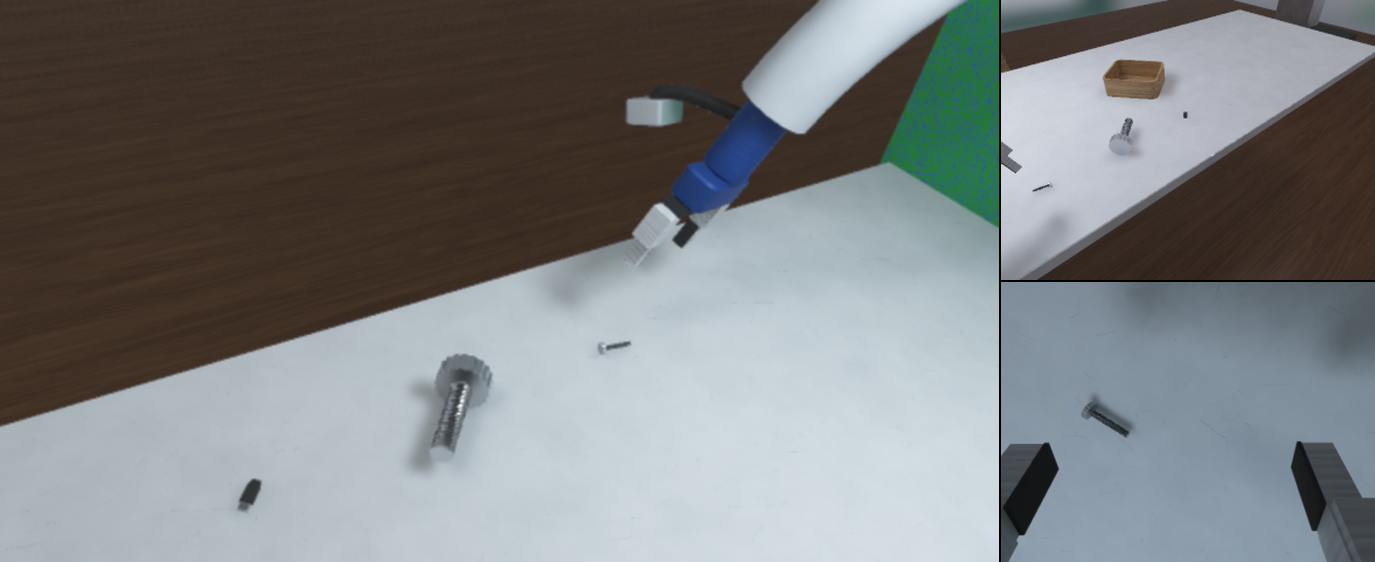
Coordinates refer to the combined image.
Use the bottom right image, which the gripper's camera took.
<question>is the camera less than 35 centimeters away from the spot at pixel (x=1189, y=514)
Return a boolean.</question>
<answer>true</answer>
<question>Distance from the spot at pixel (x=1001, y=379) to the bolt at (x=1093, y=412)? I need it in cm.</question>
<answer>approx. 7.9 centimeters</answer>
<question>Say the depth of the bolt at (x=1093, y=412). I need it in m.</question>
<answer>approx. 0.207 meters</answer>
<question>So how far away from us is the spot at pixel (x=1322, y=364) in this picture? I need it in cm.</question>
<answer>approx. 15.9 centimeters</answer>
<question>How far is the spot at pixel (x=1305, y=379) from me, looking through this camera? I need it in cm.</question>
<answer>approx. 16.5 centimeters</answer>
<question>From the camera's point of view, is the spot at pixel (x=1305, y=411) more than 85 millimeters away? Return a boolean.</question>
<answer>true</answer>
